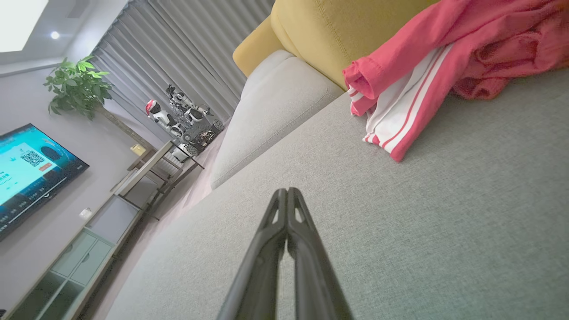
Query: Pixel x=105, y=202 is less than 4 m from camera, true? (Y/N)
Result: Y.
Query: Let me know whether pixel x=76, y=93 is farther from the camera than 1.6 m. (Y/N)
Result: Y.
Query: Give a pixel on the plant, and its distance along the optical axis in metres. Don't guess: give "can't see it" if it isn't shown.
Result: x=78, y=86, 2.67 m
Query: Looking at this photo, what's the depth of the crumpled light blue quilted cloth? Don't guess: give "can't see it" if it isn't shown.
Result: can't see it
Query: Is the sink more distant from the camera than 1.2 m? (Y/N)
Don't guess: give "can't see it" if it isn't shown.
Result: can't see it
